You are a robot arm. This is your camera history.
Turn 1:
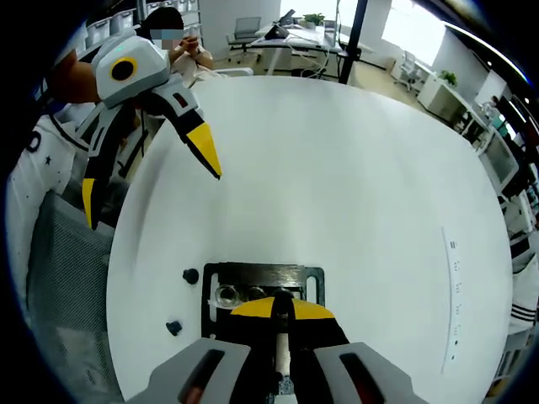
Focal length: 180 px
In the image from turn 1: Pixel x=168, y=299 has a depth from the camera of 17.5 centimetres.
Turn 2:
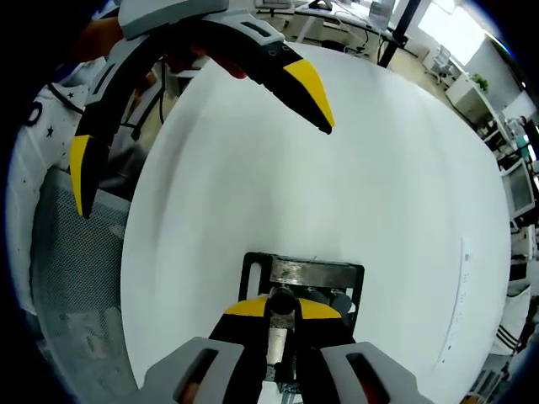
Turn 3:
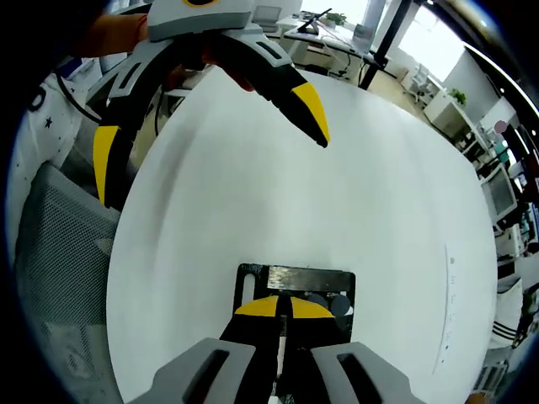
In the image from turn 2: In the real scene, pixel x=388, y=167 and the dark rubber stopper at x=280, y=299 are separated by 24.0 centimetres, point to point.
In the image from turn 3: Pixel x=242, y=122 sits 26.7 centimetres from the camera.
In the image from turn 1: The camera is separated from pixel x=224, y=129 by 29.5 centimetres.
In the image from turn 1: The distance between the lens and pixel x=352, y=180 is 25.8 centimetres.
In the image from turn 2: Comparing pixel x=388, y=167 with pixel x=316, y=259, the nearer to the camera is pixel x=316, y=259.
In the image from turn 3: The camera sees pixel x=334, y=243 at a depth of 21.4 centimetres.
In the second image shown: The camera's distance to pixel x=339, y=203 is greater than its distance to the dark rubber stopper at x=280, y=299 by 10.1 centimetres.
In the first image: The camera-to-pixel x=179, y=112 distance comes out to 12.3 centimetres.
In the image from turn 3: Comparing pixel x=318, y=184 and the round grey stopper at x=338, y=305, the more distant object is pixel x=318, y=184.
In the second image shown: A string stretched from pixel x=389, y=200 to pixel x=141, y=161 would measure 44.6 centimetres.
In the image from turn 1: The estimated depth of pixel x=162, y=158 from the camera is 26.6 centimetres.
